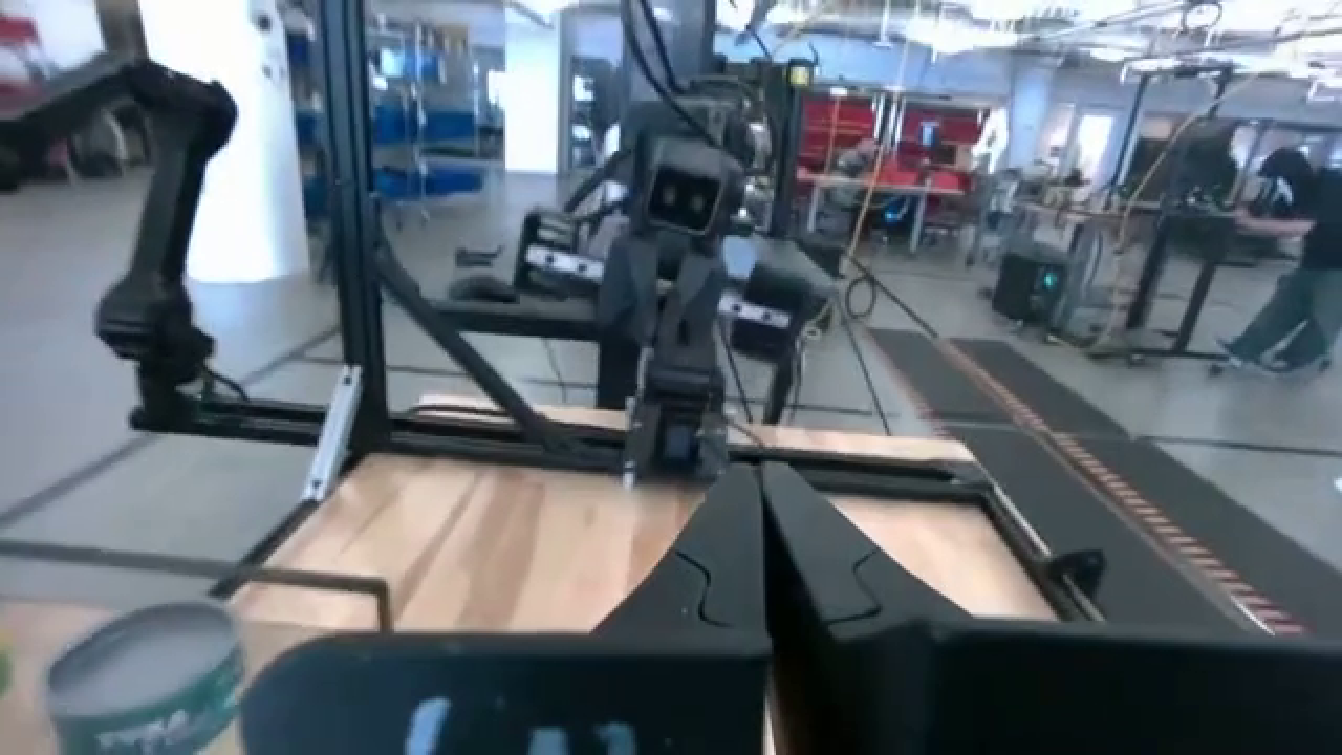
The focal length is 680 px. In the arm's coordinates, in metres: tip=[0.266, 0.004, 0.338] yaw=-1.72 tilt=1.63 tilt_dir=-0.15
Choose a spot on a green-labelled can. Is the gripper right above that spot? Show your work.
Green-labelled can: pixel (147, 678)
Spot straight below the gripper: below the image
Gap right in the image ≈ -0.219 m
Gap up in the image ≈ 0.132 m
Image right, in the arm's axes = (cos(yaw), sin(yaw)) = (cos(-1.72), sin(-1.72)) = (-0.149, -0.989)
Image up, in the arm's axes = (-sin(yaw), cos(yaw)) = (0.989, -0.149)
Move = gap right * image right + gap up * image up = -0.219 * (-0.149, -0.989) + 0.132 * (0.989, -0.149) = (0.163, 0.197) m
New position = tip + move = (0.266, 0.004) + (0.163, 0.197) = (0.429, 0.201) m
Length of the move = sqrt(0.163^2 + 0.197^2) = 0.256 m
Lined up (within 0.02 m)? 0.256 >= 0.02, so no
